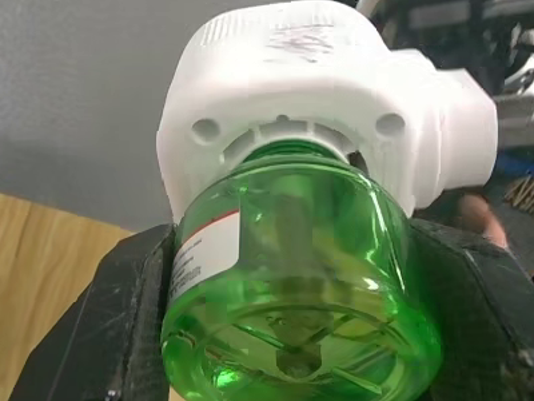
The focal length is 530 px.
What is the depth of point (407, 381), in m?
0.079
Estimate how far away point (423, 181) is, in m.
0.126
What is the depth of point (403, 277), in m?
0.074
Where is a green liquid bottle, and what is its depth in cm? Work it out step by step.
Pixel: (299, 329)
Endpoints: (163, 325), (412, 257)
Span in pixels = √((412 - 163)² + (325 - 257)²) = 258 px
Physical span ≈ 3.8 cm
Depth = focal length · physical span / span in pixels = 530 · 3.8 / 258 = 7.8 cm
